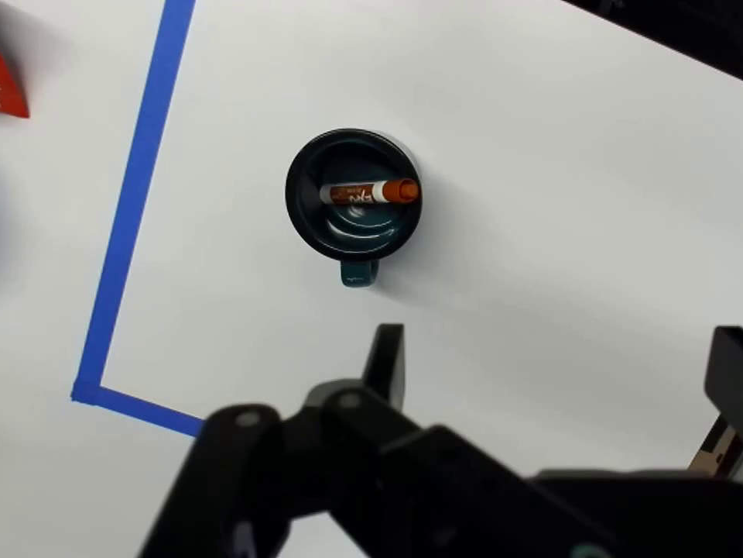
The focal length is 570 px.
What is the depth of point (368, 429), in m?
0.106
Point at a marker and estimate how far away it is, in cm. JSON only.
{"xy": [396, 191], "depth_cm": 41.6}
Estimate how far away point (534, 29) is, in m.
0.482
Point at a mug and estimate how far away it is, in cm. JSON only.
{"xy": [354, 233], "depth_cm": 49.9}
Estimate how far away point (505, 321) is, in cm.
56.0
